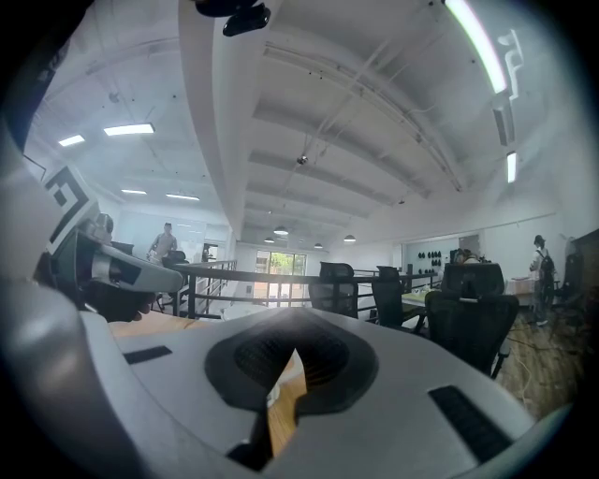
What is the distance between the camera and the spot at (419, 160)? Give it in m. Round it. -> about 2.5 m
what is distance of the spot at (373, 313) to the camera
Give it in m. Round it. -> about 3.3 m
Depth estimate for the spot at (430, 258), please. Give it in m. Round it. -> about 4.1 m
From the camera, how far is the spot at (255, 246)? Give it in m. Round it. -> about 5.5 m
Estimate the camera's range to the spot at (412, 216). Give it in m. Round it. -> about 4.2 m
